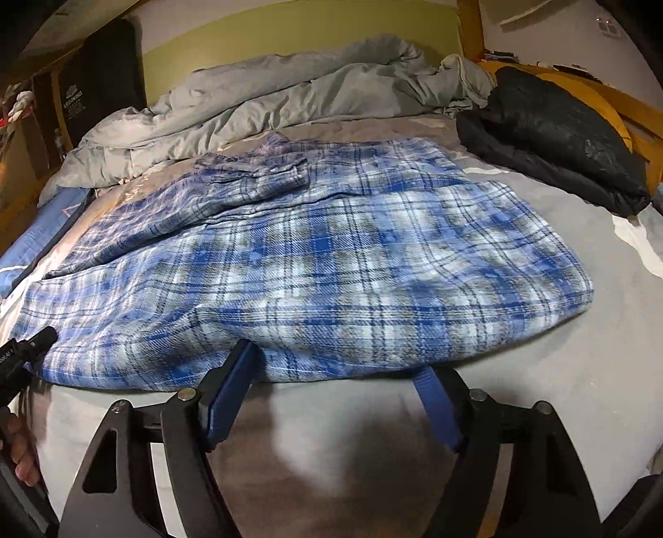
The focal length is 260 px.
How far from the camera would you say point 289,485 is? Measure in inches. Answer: Close to 3.1 inches.
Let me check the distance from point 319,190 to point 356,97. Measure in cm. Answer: ~52.7 centimeters
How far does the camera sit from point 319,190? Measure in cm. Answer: Roughly 22.9 centimeters.
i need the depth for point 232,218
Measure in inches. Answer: Maybe 9.7 inches.
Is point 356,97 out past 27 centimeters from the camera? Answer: yes
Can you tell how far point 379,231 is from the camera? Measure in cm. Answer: Its depth is about 16.3 centimeters.
